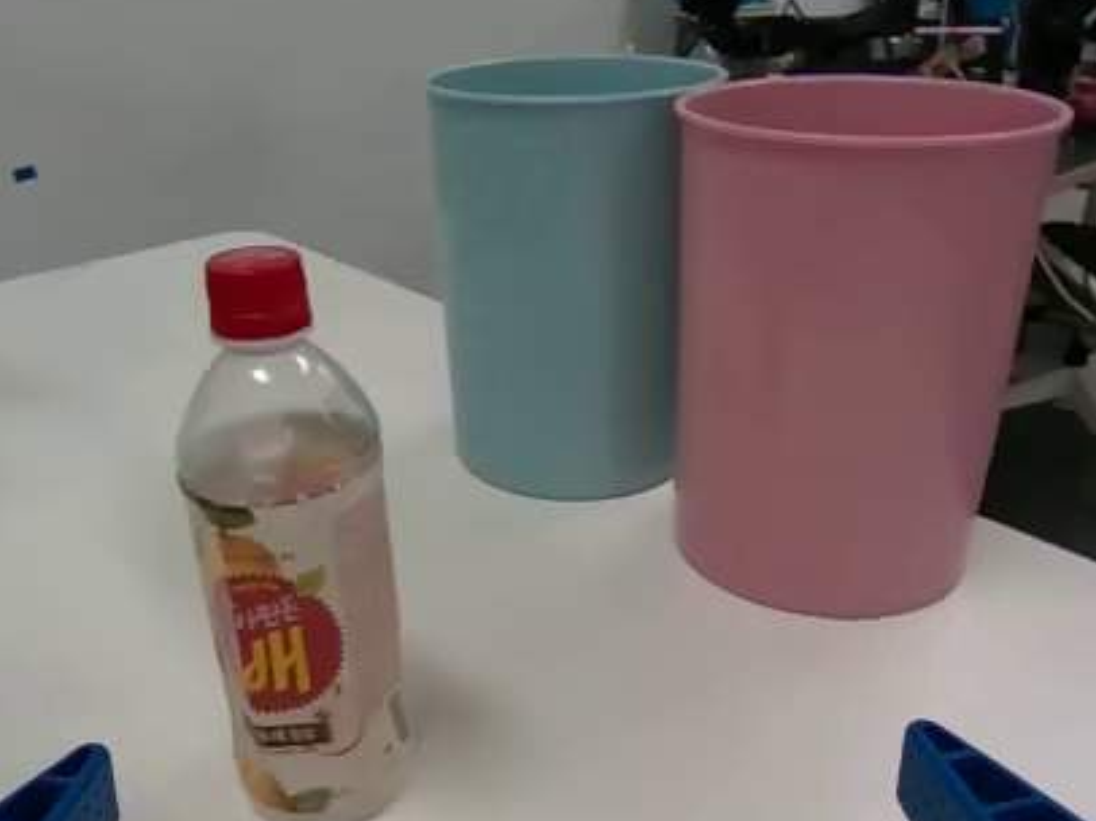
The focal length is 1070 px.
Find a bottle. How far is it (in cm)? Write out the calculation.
Position in the image: (290, 560)
Opposite edges: (195, 547), (388, 528)
Apparent size = sqrt((388 - 195)**2 + (547 - 528)**2) = 194 px
Physical size ~ 6.4 cm
Depth = focal length * physical size / apparent size = 1070 * 6.4 / 194 = 35.3 cm
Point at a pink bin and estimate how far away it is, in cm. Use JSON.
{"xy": [865, 336], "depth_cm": 43.1}
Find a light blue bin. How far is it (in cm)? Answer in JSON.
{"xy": [557, 266], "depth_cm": 54.0}
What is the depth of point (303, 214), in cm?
177.4
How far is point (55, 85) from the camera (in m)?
1.463
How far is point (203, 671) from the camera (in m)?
0.479
